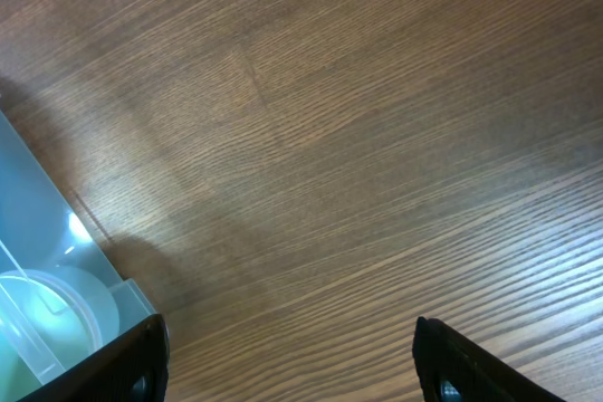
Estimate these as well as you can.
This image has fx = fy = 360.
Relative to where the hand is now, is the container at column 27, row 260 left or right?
The container at column 27, row 260? left.
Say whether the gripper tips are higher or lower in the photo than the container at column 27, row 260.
The gripper tips are lower in the photo.
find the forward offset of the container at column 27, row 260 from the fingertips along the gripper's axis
It's 6.8 inches.
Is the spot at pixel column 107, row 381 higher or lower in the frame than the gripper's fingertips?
In the frame, the spot at pixel column 107, row 381 appears lower than the gripper's fingertips.
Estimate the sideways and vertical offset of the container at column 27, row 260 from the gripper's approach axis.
It's 8.8 inches left and 3.8 inches down.
